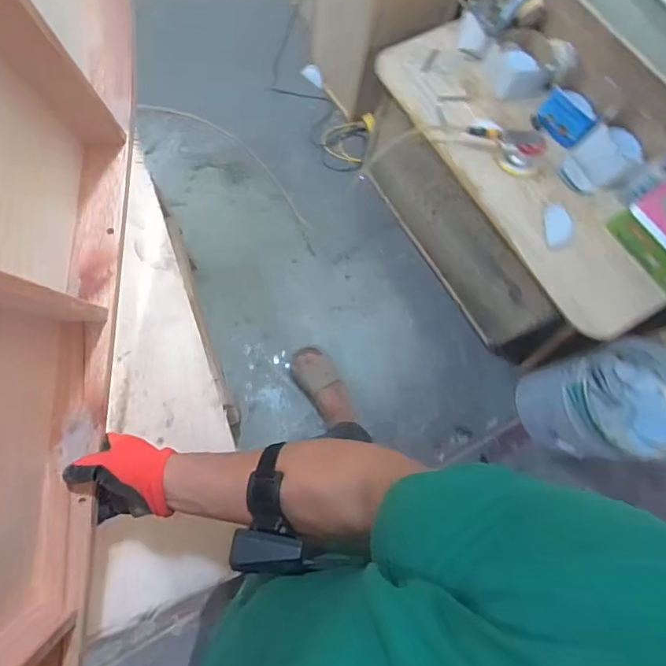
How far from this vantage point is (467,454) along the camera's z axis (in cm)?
148.9

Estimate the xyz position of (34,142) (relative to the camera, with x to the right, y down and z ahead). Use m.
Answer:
(-0.333, -0.213, 0.461)

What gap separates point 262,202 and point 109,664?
4.486 feet

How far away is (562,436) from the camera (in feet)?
4.435

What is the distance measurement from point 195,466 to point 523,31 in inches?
51.87

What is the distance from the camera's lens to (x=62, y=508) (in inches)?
21.73

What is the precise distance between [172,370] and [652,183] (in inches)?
45.53

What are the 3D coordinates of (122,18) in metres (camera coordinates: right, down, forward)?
(-0.290, -0.432, 0.555)

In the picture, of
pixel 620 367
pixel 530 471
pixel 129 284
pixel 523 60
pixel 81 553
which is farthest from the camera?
pixel 530 471

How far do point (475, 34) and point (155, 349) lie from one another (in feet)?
3.951

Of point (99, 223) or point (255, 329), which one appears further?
point (255, 329)

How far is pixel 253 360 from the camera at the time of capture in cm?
149.3

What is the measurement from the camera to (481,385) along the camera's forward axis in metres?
1.528

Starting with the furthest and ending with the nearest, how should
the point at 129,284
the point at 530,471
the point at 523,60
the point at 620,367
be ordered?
1. the point at 530,471
2. the point at 620,367
3. the point at 523,60
4. the point at 129,284

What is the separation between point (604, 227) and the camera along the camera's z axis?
118.4 centimetres

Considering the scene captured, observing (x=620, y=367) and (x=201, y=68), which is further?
(x=201, y=68)

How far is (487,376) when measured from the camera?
1534mm

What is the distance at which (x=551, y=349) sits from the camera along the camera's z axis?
134.5 centimetres

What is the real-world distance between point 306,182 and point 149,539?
1.265m

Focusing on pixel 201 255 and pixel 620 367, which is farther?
pixel 201 255

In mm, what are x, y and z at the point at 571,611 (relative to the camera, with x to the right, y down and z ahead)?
(94, 109, 210)

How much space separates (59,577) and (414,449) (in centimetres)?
109.2

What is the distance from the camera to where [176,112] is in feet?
5.137
